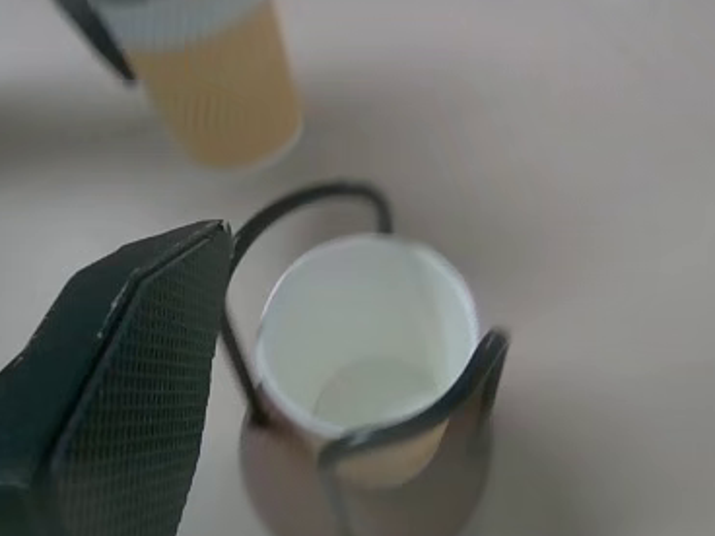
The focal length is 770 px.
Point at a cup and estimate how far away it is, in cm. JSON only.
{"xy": [203, 35], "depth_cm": 30.2}
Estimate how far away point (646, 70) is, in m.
0.455
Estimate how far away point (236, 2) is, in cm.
30.2
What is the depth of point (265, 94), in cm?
33.9
